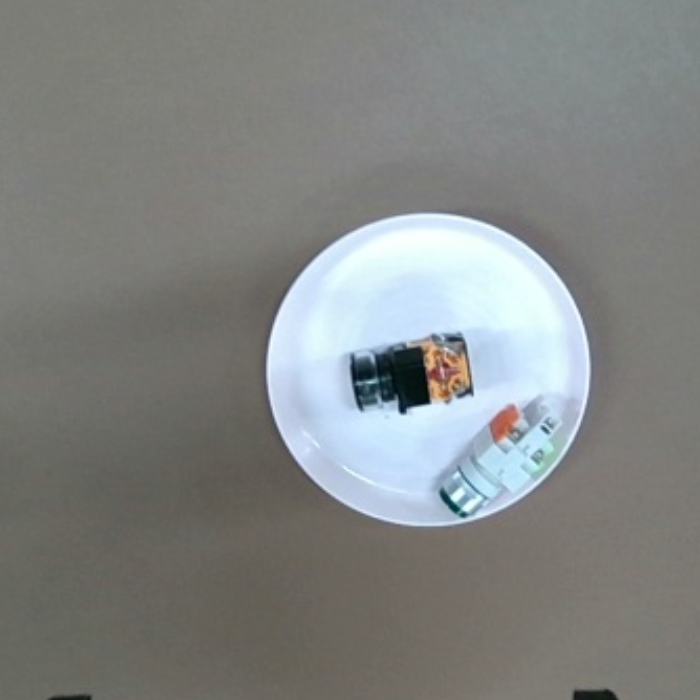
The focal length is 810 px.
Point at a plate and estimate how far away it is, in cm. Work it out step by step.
Location: (407, 277)
Edges: (267, 369), (589, 369)
Span in the image = 589 − 267 = 322 px
Real span ≈ 19.1 cm
Depth = focal length × real span ÷ span in the image = 810 × 19.1 ÷ 322 = 48.0 cm
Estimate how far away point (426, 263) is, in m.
0.47
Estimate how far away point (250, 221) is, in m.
0.47
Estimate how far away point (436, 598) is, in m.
0.53
